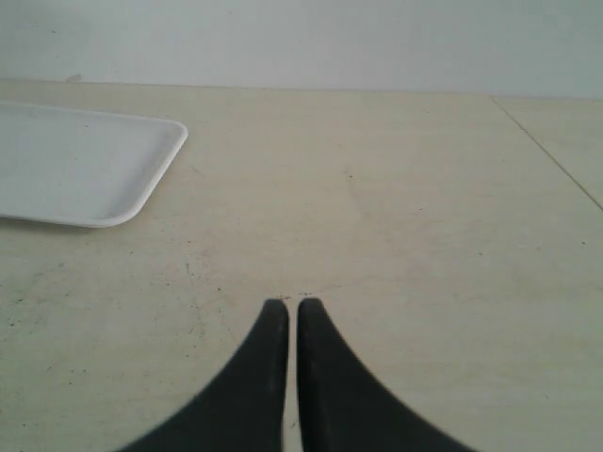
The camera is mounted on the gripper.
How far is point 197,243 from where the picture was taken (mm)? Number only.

392

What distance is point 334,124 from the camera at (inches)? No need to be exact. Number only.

23

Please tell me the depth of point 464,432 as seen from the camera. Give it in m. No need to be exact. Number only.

0.27

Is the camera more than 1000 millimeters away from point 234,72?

no

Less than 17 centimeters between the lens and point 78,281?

no

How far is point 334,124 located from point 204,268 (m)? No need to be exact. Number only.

0.29

